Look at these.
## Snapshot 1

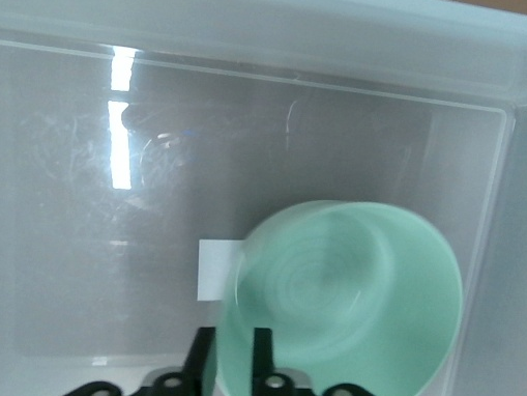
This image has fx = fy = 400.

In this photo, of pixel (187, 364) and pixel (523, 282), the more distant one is pixel (523, 282).
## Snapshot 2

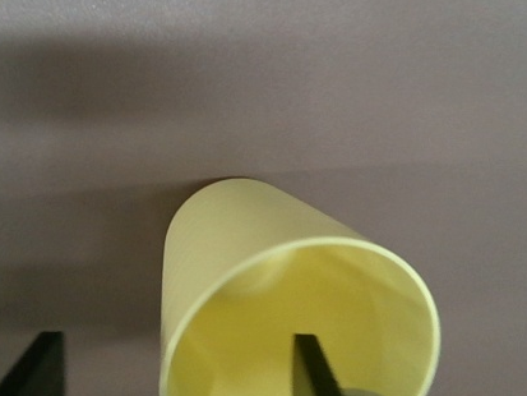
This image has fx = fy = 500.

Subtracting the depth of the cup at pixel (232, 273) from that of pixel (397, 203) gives 11.0 cm.
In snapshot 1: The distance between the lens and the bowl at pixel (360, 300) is 22.5 cm.
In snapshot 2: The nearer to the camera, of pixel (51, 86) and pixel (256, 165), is pixel (51, 86).
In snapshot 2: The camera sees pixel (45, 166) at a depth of 17.6 cm.
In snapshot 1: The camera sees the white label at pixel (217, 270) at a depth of 21.0 cm.
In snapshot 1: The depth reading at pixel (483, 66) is 18.6 cm.
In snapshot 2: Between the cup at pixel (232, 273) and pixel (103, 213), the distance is 9.0 cm.
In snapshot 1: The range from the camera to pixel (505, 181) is 22.3 cm.
